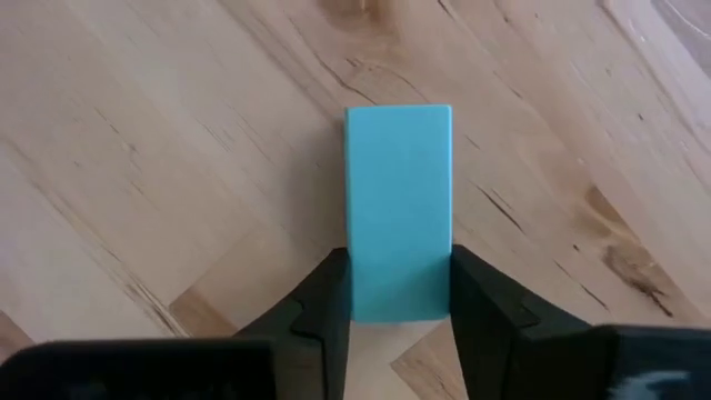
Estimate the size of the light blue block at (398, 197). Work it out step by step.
Real size ≈ 5.8 cm
Endpoints: (398, 106), (398, 321)
Apparent size = 321 - 106 = 215 px
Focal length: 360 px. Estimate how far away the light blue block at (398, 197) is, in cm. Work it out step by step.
Distance from the camera = focal length × real size / apparent size = 360 × 5.8 / 215 = 9.7 cm
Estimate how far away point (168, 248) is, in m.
0.12
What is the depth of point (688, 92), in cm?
10.8
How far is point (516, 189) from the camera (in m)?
0.11
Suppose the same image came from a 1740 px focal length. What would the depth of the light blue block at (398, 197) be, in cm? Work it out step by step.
Distance from the camera = focal length × real size / apparent size = 1740 × 5.8 / 215 = 46.9 cm
